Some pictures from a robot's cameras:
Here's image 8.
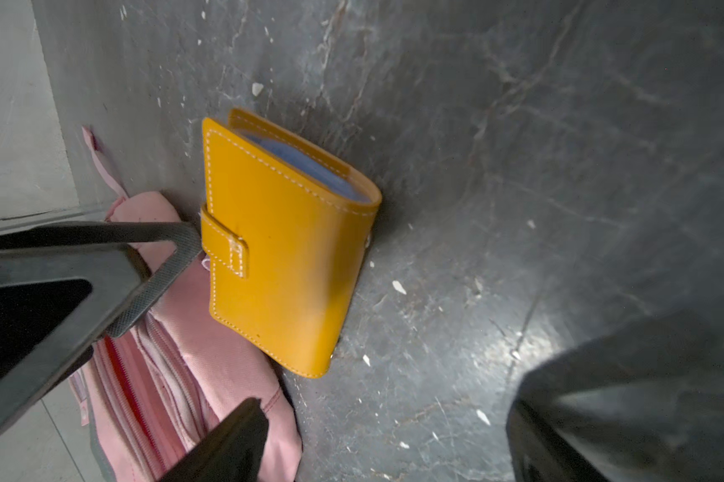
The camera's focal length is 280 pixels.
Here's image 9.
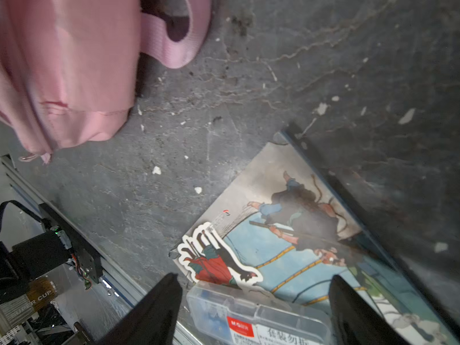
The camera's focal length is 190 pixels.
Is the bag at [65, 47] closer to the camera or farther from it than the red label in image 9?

closer

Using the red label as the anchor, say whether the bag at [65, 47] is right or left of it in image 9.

left

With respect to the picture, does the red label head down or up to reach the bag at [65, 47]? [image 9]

up

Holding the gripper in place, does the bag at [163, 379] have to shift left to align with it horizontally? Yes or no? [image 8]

No

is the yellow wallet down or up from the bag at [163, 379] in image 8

up

